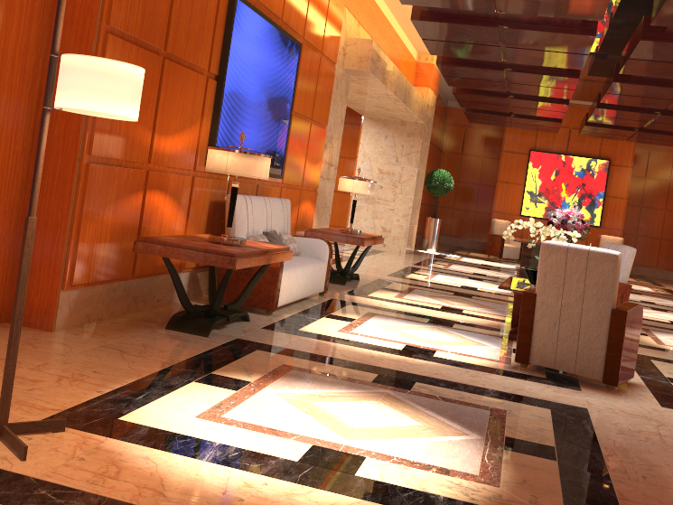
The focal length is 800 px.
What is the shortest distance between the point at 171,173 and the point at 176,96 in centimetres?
58

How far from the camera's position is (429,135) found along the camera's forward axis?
57.8ft

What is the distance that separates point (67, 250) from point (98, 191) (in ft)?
1.40

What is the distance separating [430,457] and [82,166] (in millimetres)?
2688

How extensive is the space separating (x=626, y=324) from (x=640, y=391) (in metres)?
0.57

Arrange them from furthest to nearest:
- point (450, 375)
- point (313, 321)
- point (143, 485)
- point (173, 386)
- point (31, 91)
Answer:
point (313, 321) → point (450, 375) → point (31, 91) → point (173, 386) → point (143, 485)

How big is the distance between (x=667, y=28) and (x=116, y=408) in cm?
758

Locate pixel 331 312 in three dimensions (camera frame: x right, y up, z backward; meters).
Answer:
(-0.05, -0.54, -7.29)

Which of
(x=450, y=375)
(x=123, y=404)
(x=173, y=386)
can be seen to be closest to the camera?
(x=123, y=404)

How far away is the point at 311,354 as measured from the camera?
5.33 meters

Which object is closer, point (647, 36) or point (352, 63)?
point (647, 36)

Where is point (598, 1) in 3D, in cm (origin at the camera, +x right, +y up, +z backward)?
(254, 244, -769)

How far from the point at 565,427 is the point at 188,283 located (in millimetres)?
3448

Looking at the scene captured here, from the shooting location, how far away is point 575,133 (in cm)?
2038

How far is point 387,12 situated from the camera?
12.9m

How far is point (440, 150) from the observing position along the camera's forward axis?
75.8 feet

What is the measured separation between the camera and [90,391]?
12.3ft

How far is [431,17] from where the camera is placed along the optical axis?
9.54m

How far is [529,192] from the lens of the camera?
812 inches

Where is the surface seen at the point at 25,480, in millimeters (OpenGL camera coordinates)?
(-1026, -749, -2672)

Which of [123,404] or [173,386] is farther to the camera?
[173,386]

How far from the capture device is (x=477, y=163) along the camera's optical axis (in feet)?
75.8

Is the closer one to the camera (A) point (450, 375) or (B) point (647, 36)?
(A) point (450, 375)
